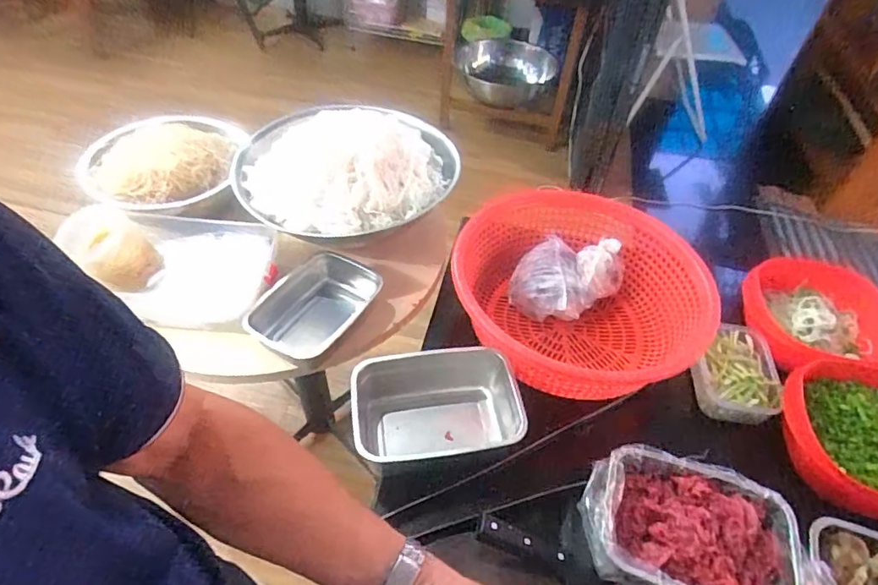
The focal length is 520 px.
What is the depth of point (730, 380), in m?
0.770
